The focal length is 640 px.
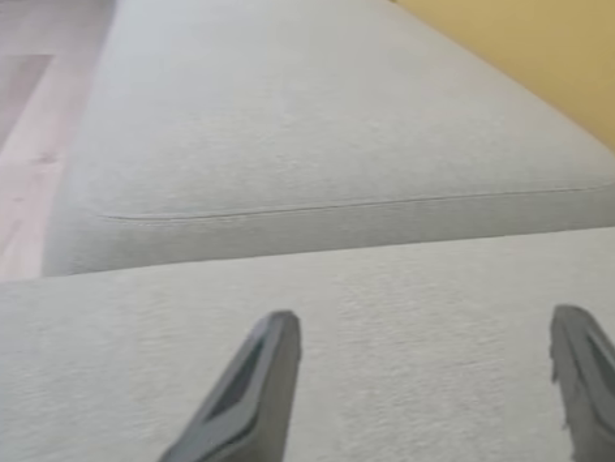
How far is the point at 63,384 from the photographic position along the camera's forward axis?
28.5cm

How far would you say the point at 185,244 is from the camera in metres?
0.517

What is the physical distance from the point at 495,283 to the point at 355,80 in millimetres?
429

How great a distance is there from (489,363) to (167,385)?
141 mm

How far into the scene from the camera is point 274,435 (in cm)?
8.7

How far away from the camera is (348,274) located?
1.201ft

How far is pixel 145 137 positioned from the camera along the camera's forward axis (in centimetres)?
60.9

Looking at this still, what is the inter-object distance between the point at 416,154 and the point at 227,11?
59.6 cm

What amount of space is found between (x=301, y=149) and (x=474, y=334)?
1.055 ft

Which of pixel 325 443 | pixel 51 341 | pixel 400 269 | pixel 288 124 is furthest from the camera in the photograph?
pixel 288 124

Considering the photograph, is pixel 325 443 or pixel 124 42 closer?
pixel 325 443

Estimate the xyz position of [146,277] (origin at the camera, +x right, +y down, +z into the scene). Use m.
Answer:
(-0.089, 0.027, 0.377)

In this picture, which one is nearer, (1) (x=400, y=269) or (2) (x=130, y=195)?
(1) (x=400, y=269)

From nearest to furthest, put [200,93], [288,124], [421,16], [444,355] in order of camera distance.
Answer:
[444,355] < [288,124] < [200,93] < [421,16]

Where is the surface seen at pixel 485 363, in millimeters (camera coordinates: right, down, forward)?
(81, 60, 278)

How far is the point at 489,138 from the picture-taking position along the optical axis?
2.009 feet

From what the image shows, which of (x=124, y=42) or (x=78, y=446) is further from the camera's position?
(x=124, y=42)

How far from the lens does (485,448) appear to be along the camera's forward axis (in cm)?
23.4

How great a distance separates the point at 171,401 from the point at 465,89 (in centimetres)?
57.3

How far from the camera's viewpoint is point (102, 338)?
0.316 m

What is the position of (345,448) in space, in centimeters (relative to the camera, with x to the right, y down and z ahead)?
(1.5, 8.3, 23.9)

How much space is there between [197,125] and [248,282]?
291 mm

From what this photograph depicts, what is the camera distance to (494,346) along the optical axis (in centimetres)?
29.0
